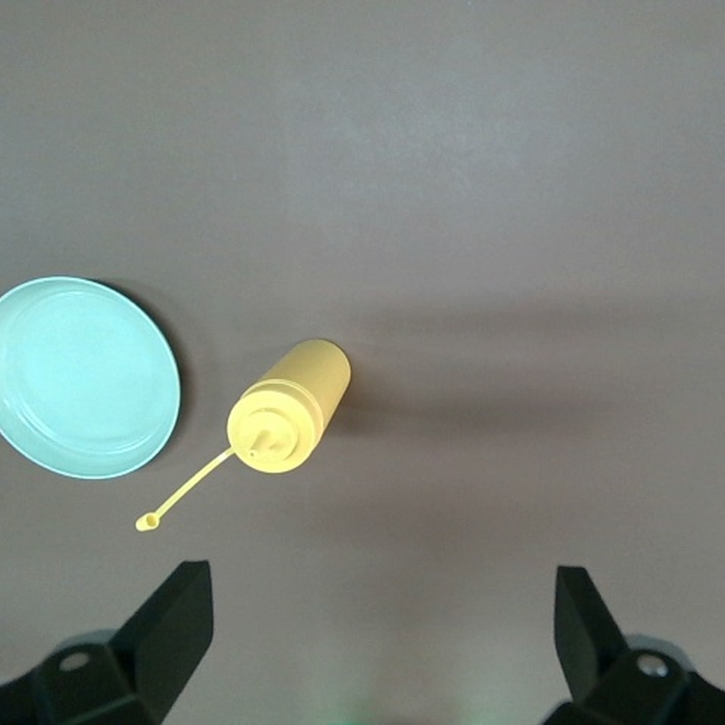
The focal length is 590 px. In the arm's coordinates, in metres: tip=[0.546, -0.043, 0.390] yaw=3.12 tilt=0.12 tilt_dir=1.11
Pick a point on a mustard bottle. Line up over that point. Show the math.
Mustard bottle: at (289, 405)
Spot straight below the gripper: (433, 334)
Gap right in the picture ≈ -0.093 m
Gap up in the picture ≈ -0.020 m
Picture right, in the arm's axes = (cos(yaw), sin(yaw)) = (cos(3.12), sin(3.12)) = (-1.000, 0.022)
Picture up, in the arm's axes = (-sin(yaw), cos(yaw)) = (-0.022, -1.000)
Move = gap right × picture right + gap up × picture up = -0.093 × (-1.000, 0.022) + (-0.020) × (-0.022, -1.000) = (0.093, 0.018) m
Goal = tip + move = (0.546, -0.043) + (0.093, 0.018) = (0.639, -0.025) m
Distance to move = √(0.093² + 0.018²) = 0.095 m
Lined up already (within 0.02 m)? 0.095 ≥ 0.02, so no
